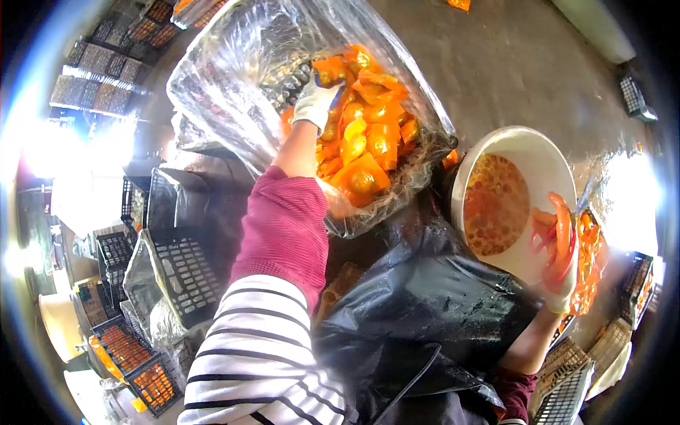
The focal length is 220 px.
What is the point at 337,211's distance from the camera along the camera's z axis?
1.387 feet

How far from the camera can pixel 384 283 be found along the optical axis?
298 millimetres

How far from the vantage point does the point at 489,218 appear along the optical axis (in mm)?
482

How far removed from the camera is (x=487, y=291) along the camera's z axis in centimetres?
25.3

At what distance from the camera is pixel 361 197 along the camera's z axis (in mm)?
444

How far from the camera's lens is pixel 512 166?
45.5cm

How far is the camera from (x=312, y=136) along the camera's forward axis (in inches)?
12.74

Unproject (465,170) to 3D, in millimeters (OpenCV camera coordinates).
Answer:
(211, -61, 324)

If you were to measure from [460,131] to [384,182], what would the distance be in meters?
0.418

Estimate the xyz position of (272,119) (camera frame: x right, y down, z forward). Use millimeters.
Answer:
(-131, -167, 379)

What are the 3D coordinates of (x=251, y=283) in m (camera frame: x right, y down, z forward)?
(-0.071, 0.061, 0.156)

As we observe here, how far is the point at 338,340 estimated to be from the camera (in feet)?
1.095

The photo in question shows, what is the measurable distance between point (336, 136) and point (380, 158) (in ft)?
0.319

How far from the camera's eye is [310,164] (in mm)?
300
